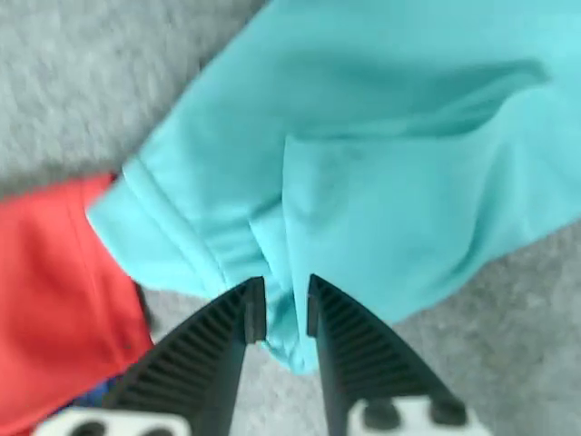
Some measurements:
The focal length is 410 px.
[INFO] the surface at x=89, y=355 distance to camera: 16.3 cm.
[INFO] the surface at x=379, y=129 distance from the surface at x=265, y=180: 4.6 cm.
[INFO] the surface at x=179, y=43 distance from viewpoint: 15.4 cm.
